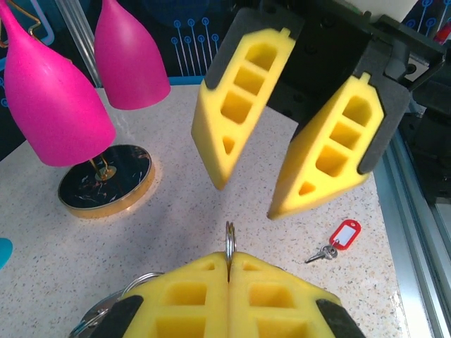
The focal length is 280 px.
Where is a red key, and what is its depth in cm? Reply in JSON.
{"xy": [349, 229], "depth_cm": 33.3}
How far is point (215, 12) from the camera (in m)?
0.63
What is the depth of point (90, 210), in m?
0.40
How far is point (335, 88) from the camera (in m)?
0.12
